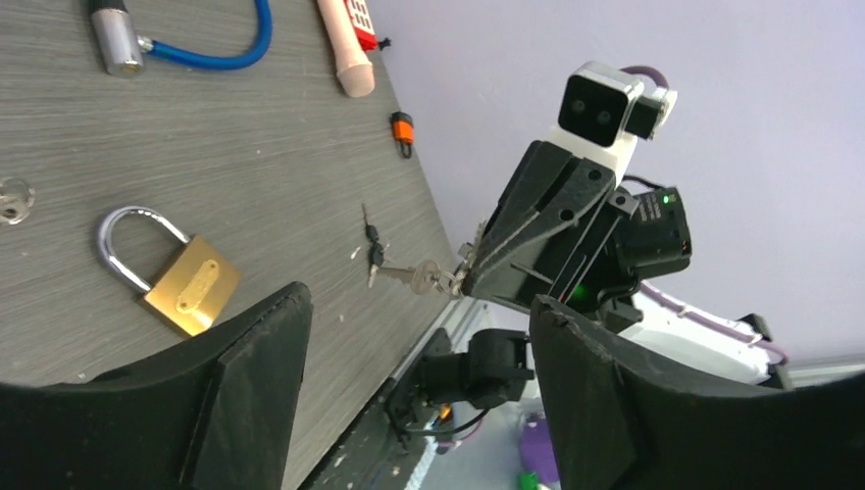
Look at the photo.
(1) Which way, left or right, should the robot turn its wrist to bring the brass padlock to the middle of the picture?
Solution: Left.
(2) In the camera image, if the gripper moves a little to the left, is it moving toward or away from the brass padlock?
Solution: Toward.
